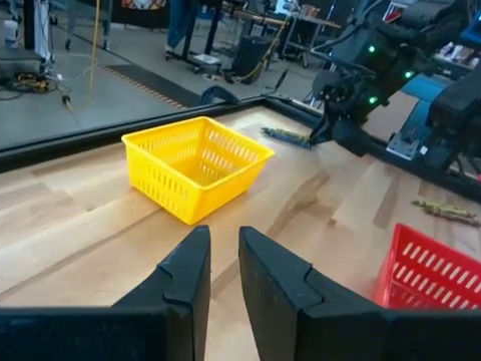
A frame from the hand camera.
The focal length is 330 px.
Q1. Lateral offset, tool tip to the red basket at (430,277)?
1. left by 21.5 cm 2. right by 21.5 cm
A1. 2.

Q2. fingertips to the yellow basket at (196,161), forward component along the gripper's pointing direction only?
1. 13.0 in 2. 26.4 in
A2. 1.

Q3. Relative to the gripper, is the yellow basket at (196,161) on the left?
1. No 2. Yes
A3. 2.

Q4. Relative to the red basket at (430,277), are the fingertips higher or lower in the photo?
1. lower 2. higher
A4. 2.

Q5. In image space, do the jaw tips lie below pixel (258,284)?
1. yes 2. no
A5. 2.

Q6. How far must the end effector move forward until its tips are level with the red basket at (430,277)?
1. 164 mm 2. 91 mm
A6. 1.

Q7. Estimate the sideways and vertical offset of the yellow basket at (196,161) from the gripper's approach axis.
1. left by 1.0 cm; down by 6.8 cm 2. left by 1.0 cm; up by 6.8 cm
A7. 1.

